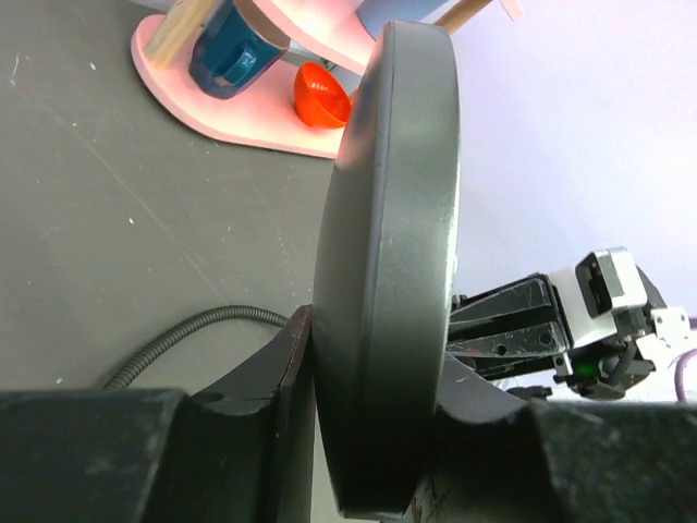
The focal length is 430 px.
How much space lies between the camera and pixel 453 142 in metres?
0.075

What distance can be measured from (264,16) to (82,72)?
0.200m

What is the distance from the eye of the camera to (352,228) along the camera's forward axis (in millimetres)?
85

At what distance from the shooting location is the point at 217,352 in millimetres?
411

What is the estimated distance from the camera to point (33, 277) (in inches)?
12.58

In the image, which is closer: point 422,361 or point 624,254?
point 422,361

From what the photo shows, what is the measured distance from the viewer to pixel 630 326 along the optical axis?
283 millimetres

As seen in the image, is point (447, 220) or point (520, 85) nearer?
point (447, 220)

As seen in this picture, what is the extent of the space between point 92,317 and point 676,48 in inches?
34.35

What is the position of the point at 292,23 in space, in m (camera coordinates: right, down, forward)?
(-0.060, -0.231, 0.408)

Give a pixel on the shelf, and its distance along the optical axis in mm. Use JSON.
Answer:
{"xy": [256, 104], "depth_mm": 599}

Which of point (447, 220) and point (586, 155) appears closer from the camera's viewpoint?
point (447, 220)

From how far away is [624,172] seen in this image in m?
0.729

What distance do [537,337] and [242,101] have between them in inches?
18.77

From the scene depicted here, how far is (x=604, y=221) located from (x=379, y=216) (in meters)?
0.823

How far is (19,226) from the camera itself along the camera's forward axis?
1.075 ft

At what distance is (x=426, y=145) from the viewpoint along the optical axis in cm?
7.4

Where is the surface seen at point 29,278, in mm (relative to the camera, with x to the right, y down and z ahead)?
(-245, 12, 318)
